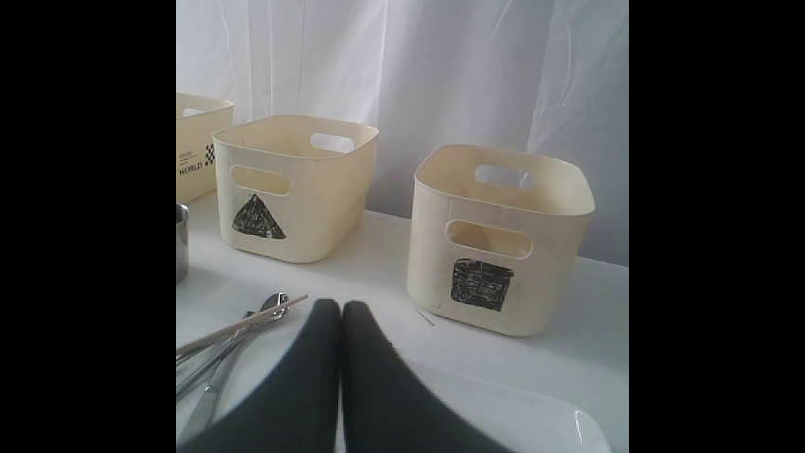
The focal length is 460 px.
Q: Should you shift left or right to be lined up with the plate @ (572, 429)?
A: Right
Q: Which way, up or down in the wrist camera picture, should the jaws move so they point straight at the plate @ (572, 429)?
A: Down
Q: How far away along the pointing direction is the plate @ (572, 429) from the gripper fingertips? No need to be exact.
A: 184mm
